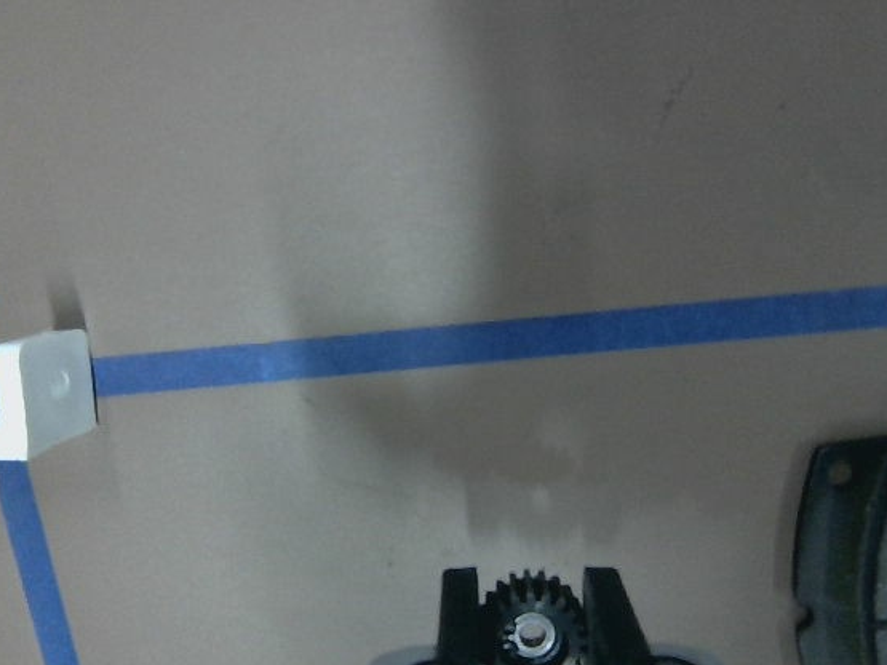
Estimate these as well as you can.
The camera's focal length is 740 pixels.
**Question:** offset fingertips→the small black bearing gear, gripper frame, all three axes
**Answer:** Right by 0.001 meters, then up by 0.002 meters, then back by 0.004 meters.

